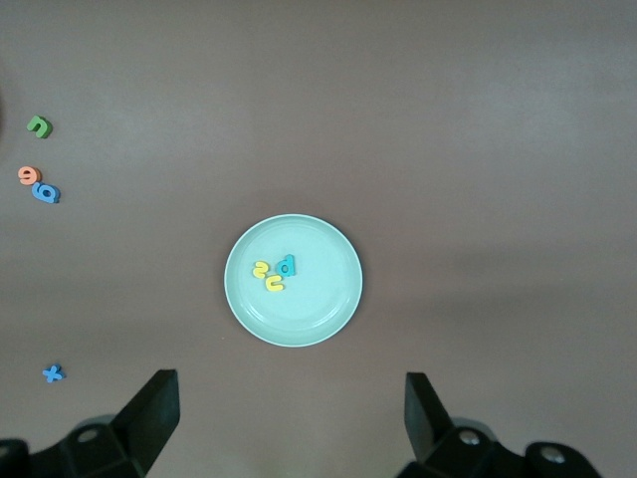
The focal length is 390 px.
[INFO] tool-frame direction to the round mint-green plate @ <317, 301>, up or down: down
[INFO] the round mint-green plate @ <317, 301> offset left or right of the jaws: 9 mm right
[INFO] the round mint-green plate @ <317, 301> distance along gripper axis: 411 mm
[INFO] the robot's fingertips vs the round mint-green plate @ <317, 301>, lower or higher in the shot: lower
